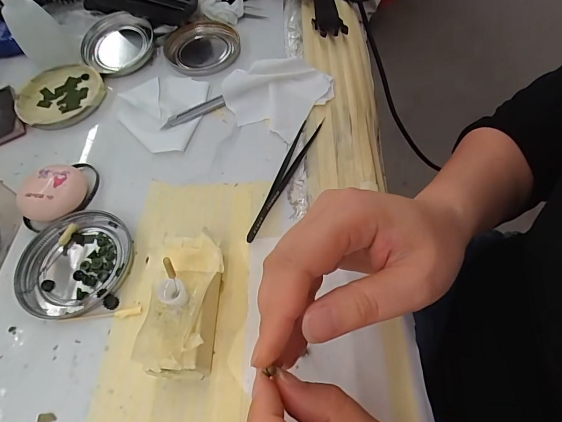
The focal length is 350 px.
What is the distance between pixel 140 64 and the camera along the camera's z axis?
0.369 meters

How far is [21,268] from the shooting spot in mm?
268

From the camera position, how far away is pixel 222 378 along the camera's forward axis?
0.227 metres

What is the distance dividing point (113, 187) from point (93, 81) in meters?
0.136

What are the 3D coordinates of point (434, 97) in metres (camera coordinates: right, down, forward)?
(0.683, -0.505, 1.505)

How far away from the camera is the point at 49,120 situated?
0.342 m

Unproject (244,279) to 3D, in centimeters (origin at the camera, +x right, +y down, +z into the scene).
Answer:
(-2.5, 4.8, 25.5)

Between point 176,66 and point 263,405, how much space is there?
1.083 ft

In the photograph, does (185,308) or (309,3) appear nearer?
(185,308)

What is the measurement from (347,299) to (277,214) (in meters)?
0.132

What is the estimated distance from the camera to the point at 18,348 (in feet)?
0.815

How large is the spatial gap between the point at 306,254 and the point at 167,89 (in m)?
0.266

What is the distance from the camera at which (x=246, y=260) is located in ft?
0.853

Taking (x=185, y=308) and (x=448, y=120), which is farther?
(x=448, y=120)

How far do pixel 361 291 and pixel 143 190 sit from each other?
0.215m

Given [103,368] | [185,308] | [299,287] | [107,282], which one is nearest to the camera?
[299,287]

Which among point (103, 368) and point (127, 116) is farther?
point (127, 116)

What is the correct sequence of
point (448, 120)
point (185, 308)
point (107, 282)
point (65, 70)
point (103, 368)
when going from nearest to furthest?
point (185, 308)
point (103, 368)
point (107, 282)
point (65, 70)
point (448, 120)

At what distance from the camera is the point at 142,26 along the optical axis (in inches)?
14.95

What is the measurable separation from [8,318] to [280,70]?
11.17 inches

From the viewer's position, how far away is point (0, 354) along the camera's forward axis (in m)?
0.249

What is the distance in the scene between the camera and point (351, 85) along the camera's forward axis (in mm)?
330

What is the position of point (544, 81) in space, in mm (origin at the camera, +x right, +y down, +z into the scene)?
(233, -114, 293)
